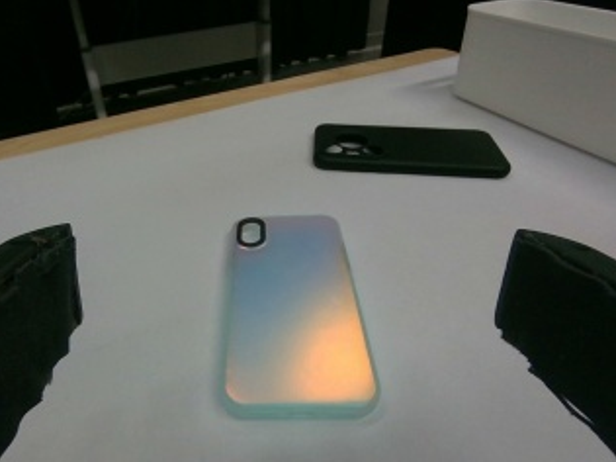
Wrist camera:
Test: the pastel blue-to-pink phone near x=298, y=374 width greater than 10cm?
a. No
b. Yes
a.
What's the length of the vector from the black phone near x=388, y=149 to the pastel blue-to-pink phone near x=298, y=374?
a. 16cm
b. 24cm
b.
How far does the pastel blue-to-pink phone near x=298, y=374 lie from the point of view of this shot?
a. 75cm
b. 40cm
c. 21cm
c.
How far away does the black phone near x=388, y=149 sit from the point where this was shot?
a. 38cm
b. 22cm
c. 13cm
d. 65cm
a.
